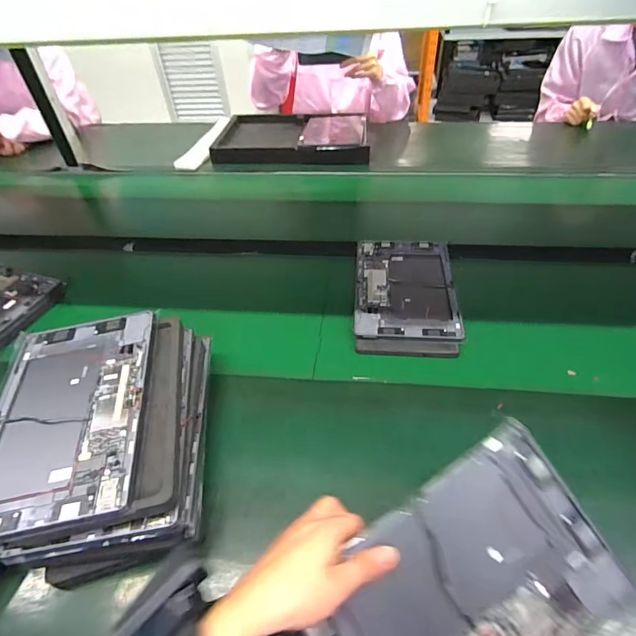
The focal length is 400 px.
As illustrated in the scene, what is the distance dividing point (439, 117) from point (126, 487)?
2.402 meters

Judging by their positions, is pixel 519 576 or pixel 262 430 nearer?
pixel 519 576

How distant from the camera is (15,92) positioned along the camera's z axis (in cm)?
130.6

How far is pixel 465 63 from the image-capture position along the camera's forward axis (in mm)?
2126

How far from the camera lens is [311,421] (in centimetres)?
54.5

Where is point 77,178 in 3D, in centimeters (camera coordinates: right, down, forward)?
(-65.5, -37.7, 111.4)

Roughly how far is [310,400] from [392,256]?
32.8cm

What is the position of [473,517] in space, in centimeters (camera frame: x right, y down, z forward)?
(13.8, 17.7, 35.4)

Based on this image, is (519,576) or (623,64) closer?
(519,576)

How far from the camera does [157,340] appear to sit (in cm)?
49.2

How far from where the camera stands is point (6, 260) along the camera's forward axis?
0.780 meters

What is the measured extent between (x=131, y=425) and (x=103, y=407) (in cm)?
4.5

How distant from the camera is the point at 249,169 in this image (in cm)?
108.6

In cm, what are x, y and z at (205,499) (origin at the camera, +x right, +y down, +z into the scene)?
(-13.0, 20.8, 46.0)

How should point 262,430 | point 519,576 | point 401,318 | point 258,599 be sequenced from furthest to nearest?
point 401,318 > point 262,430 > point 519,576 > point 258,599

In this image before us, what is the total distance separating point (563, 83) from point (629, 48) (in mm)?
149

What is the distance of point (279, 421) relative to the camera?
539 millimetres

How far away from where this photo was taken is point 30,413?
44.5cm

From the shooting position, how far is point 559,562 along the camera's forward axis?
1.128 feet

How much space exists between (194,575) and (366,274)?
1.704 feet

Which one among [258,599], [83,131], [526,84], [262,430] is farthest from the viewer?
[526,84]

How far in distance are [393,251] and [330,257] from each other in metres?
0.141

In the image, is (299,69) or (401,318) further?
(299,69)
